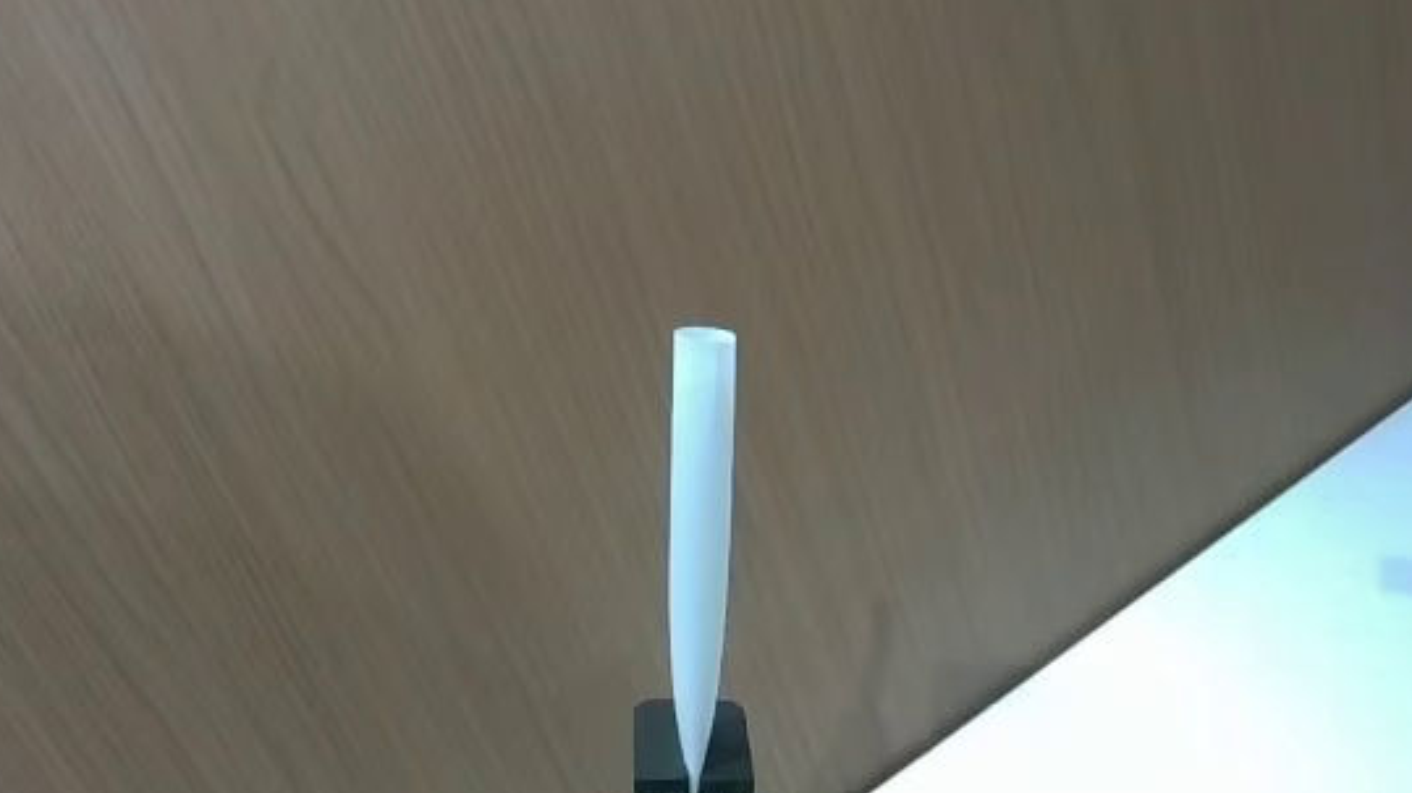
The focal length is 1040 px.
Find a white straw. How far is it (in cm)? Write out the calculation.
Location: (700, 406)
Edges: (692, 791), (705, 328)
Size in the image = sqrt((705 - 692)^2 + (791 - 328)^2) = 463 px
Physical size ≈ 7.1 cm
Distance = focal length * physical size / size in the image = 1040 * 7.1 / 463 = 15.9 cm
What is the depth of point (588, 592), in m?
0.42
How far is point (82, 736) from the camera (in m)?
0.34
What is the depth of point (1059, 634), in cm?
54.8
